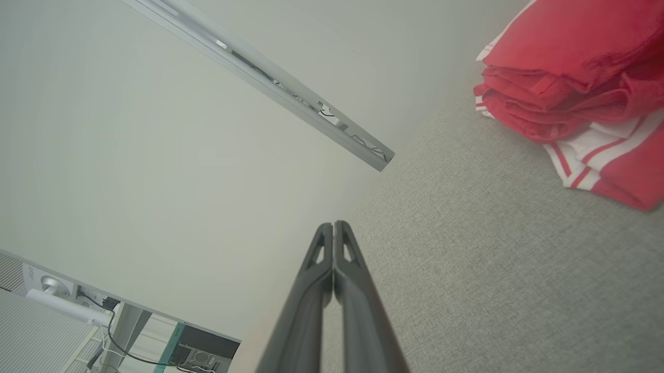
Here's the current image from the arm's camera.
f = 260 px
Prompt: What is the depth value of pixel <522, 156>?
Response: About 211 millimeters.

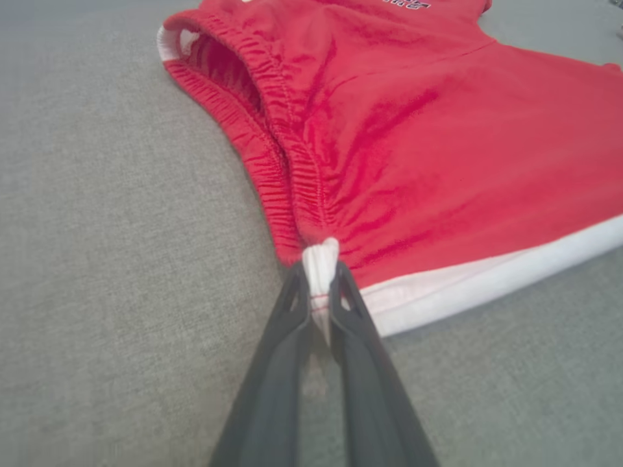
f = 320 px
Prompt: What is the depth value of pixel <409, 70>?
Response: About 204 millimeters.

